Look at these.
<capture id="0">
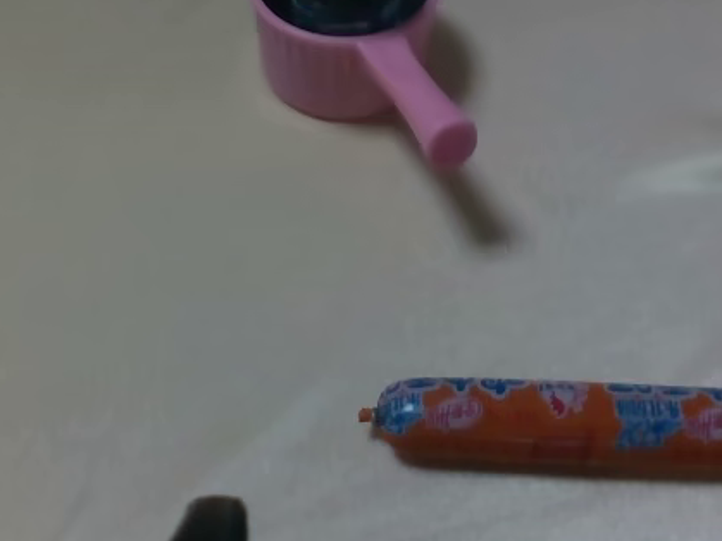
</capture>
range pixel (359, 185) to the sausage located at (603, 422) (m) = 0.154
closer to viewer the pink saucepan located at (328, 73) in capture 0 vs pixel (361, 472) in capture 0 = pixel (361, 472) in capture 0
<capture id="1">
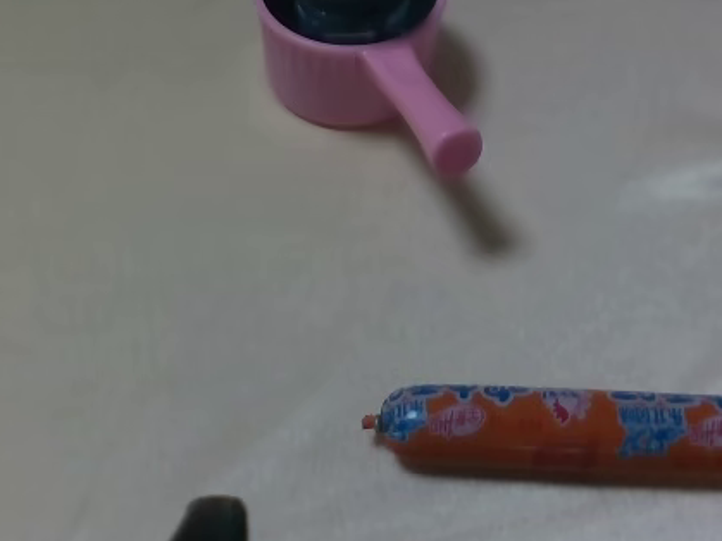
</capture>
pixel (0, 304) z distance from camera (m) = 0.430
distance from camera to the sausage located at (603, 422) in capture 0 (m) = 0.372
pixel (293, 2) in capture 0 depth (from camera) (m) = 0.446
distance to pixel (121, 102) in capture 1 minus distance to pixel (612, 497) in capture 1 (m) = 0.109
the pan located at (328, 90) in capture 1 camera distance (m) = 0.460
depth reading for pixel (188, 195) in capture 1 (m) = 0.464
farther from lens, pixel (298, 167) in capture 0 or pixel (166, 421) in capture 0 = pixel (298, 167) in capture 0
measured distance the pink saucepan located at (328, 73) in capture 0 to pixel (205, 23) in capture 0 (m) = 0.101
